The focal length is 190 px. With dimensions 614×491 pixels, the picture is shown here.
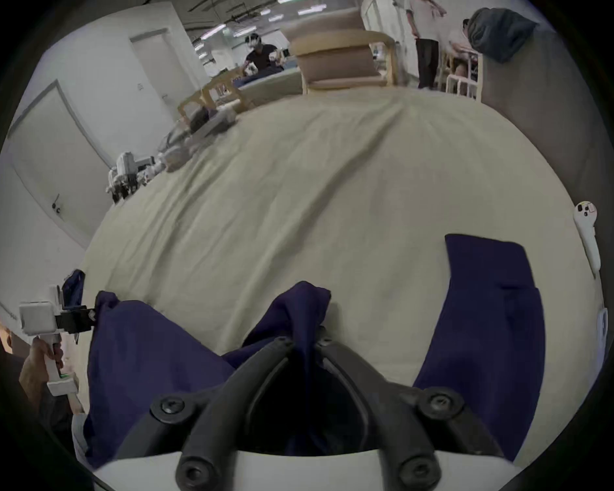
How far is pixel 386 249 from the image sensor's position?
0.14 meters

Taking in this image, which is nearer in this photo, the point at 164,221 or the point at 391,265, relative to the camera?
the point at 391,265

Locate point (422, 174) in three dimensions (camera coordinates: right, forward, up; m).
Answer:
(0.134, 0.178, 0.082)

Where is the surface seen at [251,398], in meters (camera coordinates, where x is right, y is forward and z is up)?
(-0.020, 0.049, -0.054)

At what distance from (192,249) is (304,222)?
14.8cm

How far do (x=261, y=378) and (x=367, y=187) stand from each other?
0.19 metres

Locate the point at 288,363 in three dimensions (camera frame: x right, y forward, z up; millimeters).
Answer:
(-9, 76, -56)

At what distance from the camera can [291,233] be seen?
0.18 meters

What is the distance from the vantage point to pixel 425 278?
12.4 cm

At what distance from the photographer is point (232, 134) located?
1.393 ft

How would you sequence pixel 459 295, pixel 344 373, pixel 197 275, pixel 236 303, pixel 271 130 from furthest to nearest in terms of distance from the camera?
pixel 271 130, pixel 197 275, pixel 236 303, pixel 459 295, pixel 344 373

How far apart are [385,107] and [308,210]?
334 millimetres

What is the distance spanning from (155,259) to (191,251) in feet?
0.28

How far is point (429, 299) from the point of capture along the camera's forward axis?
4.54 inches

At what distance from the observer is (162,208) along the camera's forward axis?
1.005 feet

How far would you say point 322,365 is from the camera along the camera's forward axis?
0.249 ft

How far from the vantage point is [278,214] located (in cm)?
19.6

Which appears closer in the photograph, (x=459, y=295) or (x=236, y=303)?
(x=459, y=295)

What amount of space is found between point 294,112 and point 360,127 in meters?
0.22

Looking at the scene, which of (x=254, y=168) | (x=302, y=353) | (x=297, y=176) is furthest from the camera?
(x=254, y=168)

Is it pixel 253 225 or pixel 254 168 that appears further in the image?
pixel 254 168

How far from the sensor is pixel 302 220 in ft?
0.60

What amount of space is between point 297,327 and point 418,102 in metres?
0.53
